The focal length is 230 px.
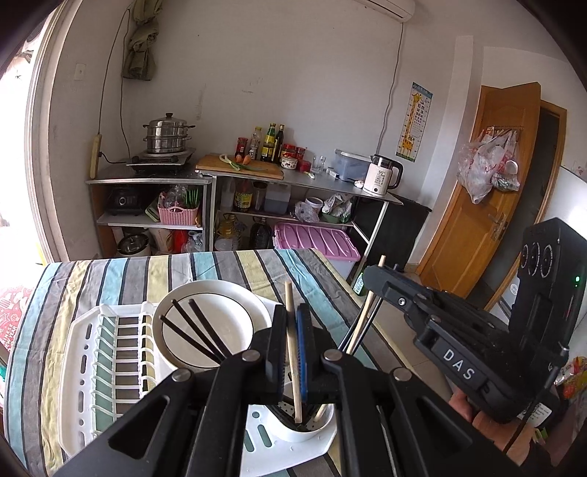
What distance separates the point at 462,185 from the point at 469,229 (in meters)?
0.348

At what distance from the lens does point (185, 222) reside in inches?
42.53

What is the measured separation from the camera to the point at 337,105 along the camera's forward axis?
4.220 feet

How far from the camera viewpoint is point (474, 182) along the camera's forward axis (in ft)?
3.275

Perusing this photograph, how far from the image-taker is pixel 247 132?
129.6 centimetres

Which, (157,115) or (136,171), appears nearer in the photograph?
(136,171)

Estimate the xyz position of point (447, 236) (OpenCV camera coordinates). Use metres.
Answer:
(1.369, -0.134, 1.610)

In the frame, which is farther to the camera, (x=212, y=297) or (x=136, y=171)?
(x=136, y=171)

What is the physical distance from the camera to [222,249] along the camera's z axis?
140.6 cm

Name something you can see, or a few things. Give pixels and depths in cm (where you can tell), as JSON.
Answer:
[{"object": "white plate", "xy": [229, 323], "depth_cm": 28.7}, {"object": "pale wooden chopstick", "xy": [292, 352]}, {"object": "steamer pot", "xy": [169, 134], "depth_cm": 93.6}, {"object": "white dish rack", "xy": [79, 371]}, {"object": "striped cloth", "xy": [220, 268], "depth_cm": 46.1}, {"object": "wooden door", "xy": [466, 235], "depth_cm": 131.7}]

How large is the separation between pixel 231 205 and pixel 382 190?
0.944 meters

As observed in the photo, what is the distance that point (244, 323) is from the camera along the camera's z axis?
280 millimetres

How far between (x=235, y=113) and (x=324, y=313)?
4.414ft

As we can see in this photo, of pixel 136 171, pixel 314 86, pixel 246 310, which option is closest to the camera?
pixel 246 310

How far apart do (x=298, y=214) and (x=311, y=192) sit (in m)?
0.220

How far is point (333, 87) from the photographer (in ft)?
3.976

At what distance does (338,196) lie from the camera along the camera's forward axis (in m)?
1.418

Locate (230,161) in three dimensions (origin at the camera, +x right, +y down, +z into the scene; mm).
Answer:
(-292, -444, 1022)
